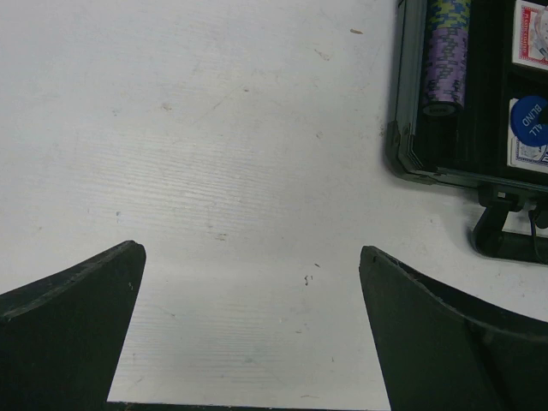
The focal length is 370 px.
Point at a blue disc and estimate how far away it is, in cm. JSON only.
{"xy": [535, 134], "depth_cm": 34.0}
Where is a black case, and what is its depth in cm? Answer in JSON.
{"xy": [447, 150], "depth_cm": 33.4}
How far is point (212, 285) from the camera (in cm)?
31.1
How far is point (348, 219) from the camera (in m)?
0.335
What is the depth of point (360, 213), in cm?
33.7
